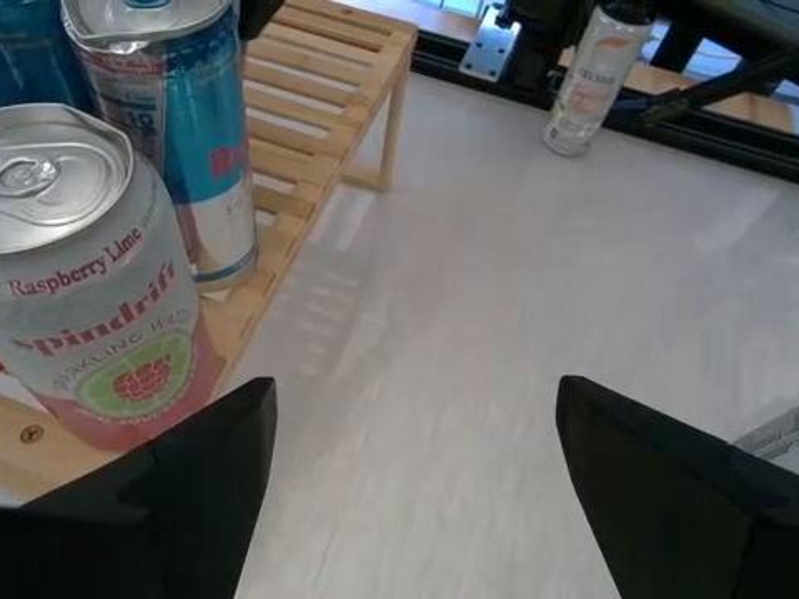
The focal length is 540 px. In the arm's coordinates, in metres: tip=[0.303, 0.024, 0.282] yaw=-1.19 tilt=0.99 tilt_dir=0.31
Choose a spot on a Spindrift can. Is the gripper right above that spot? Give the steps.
Spindrift can: at (59, 265)
Where the gripper would land: below the picture
Offset right in the picture: about -0.082 m
Offset up in the picture: about 0.033 m
Picture right, in the arm's axes = (cos(yaw), sin(yaw)) = (cos(-1.19), sin(-1.19)) = (0.372, -0.928)
Picture up, in the arm's axes = (-sin(yaw), cos(yaw)) = (0.928, 0.372)
Move = offset right * picture right + offset up * picture up = -0.082 * (0.372, -0.928) + 0.033 * (0.928, 0.372) = (0.000, 0.088) m
Goal = tip + move = (0.303, 0.024) + (0.000, 0.088) = (0.303, 0.112) m
Length of the move = sqrt(0.000^2 + 0.088^2) = 0.088 m
Lined up (within 0.02 m)? 0.088 >= 0.02, so no
